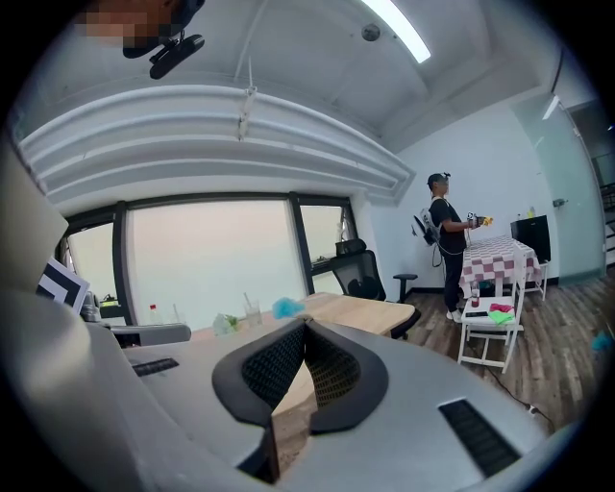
1. Given point (293, 295) and point (328, 309), return the one farther from the camera.
point (293, 295)
2. please estimate depth for point (420, 332)
(Unit: millimeters) Leave out the unit.
1143
3. How much distance lies between point (420, 332) and point (293, 295), point to point, in millimeters? Leave out the unit.
1407
4. Is the distance from the camera to point (268, 311) greater than the distance to point (197, 206)? Return a boolean.
false
5. Give me the range from the camera to point (282, 277). (Unit: millimeters) Leave out the unit.
1384
6. Point (401, 128) — depth, in millimeters? Leave out the unit.
1902
7. How far would I have to move to get from point (197, 206) to point (268, 311) in a straight line, in millimeters? Leave out the unit.
1068
